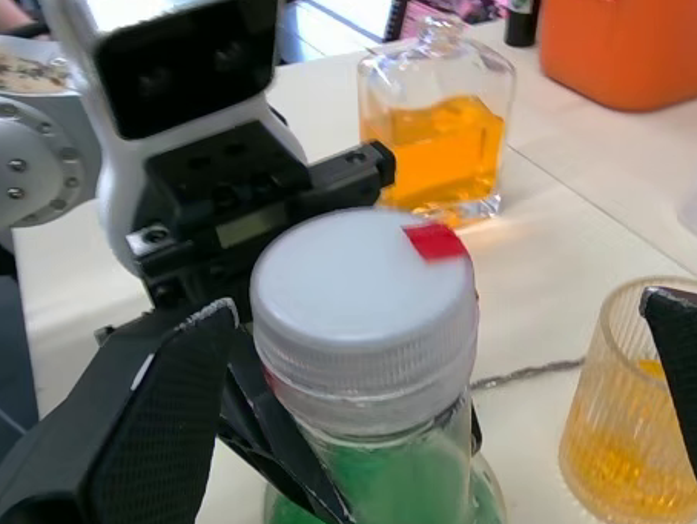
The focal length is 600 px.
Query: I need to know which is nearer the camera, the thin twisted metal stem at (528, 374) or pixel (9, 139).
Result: Pixel (9, 139) is closer to the camera.
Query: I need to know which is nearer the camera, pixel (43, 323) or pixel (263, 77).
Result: Pixel (263, 77) is closer to the camera.
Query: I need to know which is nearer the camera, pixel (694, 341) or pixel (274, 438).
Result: Pixel (694, 341) is closer to the camera.
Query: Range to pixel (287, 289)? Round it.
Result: It's about 9 centimetres away.
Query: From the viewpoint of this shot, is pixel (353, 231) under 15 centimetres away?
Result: Yes.
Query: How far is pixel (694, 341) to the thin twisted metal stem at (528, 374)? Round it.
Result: About 26 centimetres, straight-line.
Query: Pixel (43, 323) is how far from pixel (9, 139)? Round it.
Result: They're about 20 centimetres apart.
